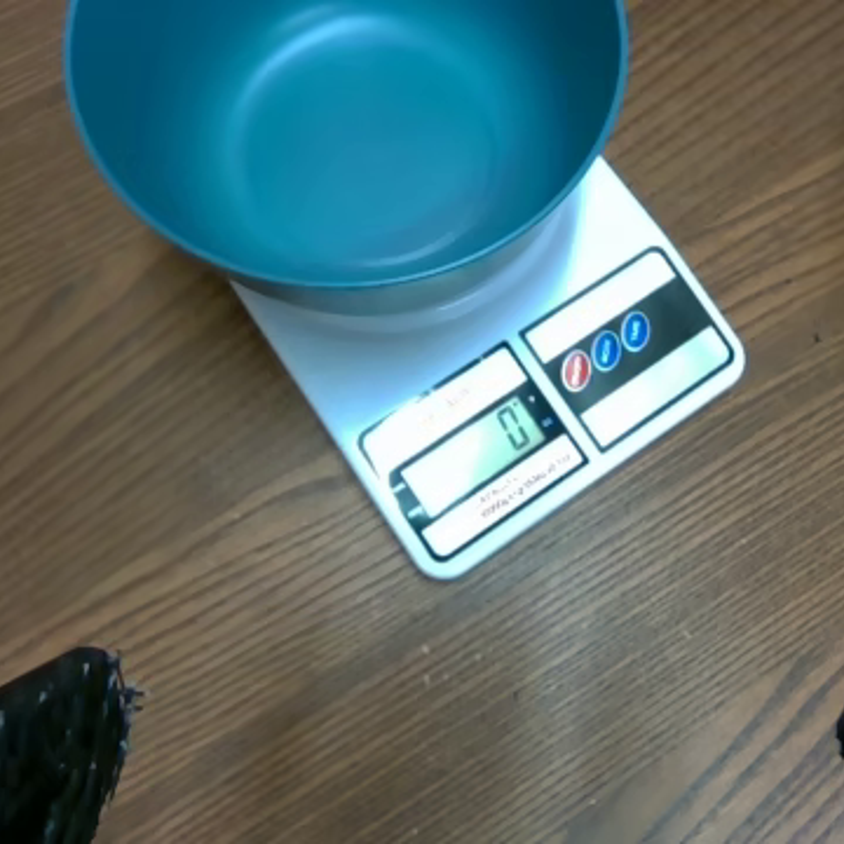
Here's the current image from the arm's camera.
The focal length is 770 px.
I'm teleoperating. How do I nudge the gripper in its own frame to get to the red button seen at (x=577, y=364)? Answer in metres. 0.032 m right, 0.035 m down and 0.200 m forward
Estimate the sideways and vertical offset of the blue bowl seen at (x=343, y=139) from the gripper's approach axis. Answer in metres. 0.057 m left and 0.042 m up
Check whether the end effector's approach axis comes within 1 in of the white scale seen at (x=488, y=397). no
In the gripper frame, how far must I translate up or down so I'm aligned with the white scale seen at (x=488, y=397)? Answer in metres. 0.044 m down
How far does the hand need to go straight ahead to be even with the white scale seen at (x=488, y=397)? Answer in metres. roughly 0.189 m
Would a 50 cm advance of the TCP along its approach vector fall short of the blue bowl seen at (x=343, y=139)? no
